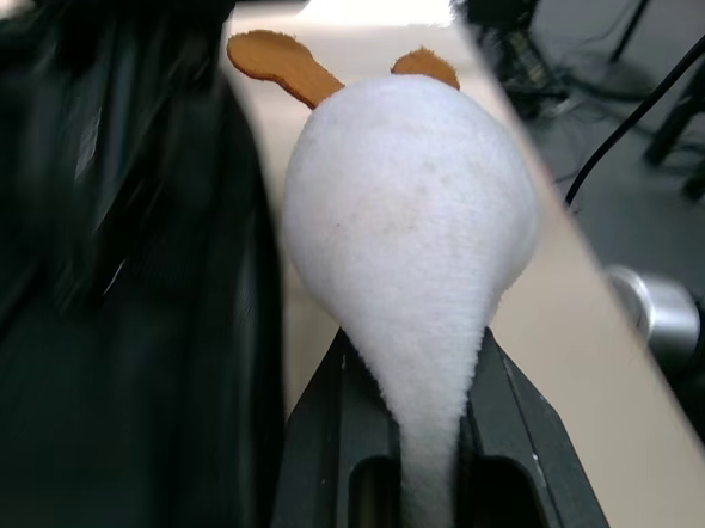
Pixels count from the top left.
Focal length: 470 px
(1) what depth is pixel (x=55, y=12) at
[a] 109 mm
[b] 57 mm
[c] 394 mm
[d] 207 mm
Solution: a
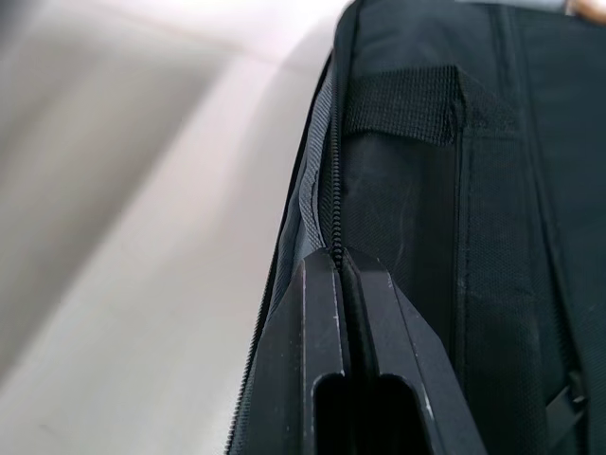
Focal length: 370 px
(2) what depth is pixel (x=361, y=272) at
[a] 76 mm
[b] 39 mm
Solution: a
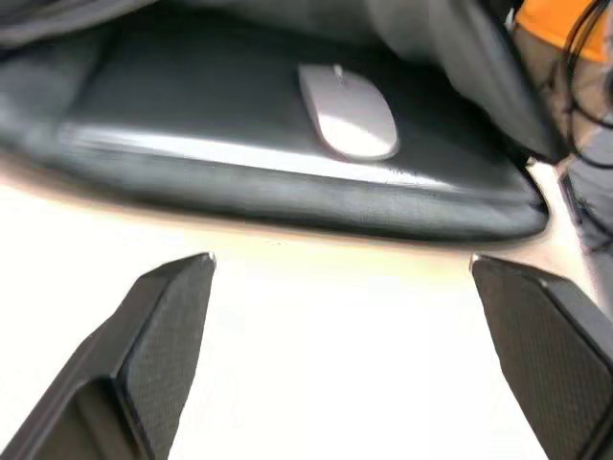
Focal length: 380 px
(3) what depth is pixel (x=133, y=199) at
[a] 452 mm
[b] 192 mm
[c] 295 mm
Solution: b
